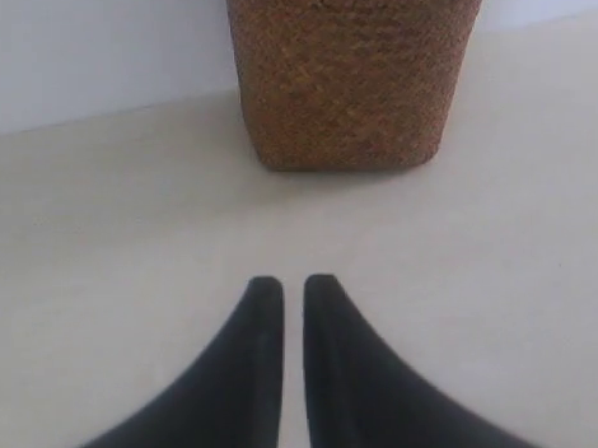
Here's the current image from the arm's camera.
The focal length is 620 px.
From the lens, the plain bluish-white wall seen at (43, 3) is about 54.0 centimeters away.
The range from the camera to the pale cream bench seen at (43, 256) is 50.0 centimeters.
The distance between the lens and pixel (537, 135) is 60.1 centimeters.
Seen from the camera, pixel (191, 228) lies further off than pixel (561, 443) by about 13.9 centimeters.
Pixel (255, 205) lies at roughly 53.7 centimeters from the camera.
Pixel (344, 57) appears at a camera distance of 45.1 centimeters.
